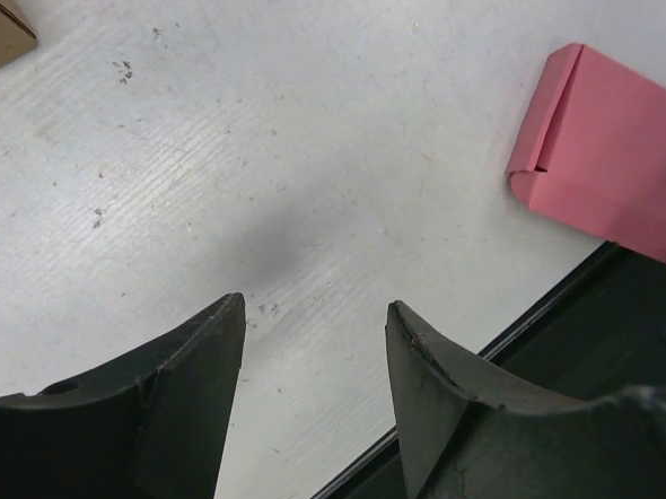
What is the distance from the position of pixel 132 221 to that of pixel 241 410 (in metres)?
0.13

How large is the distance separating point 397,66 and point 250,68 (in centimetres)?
8.6

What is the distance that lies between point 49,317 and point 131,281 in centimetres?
4.7

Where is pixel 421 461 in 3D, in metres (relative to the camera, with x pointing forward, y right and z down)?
(0.093, 0.019, 0.045)

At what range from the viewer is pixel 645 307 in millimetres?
323

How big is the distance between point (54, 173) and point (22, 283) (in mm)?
61

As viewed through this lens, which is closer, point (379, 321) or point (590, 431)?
point (590, 431)

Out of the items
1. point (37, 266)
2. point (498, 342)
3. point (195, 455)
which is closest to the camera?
point (195, 455)

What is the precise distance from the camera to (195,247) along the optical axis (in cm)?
24.8

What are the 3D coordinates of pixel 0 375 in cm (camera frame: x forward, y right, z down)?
(23.2, -17.8, 6.7)

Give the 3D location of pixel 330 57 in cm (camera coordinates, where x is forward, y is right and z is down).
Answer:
(25.3, -0.2, -10.9)

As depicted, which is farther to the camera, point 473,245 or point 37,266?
point 473,245

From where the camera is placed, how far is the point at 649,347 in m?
0.33

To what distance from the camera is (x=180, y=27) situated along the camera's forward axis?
0.23 meters

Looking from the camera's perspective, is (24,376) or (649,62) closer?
(24,376)

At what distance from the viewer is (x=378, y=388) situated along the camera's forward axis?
28.3 cm

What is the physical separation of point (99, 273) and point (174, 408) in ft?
0.59

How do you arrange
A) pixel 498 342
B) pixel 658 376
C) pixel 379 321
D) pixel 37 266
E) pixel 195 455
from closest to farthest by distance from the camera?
pixel 195 455 → pixel 37 266 → pixel 379 321 → pixel 498 342 → pixel 658 376

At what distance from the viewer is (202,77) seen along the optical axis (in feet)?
0.78

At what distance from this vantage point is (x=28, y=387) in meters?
0.24

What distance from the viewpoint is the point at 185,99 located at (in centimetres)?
23.8

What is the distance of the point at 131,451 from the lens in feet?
0.22

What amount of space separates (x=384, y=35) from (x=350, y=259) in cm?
13.2
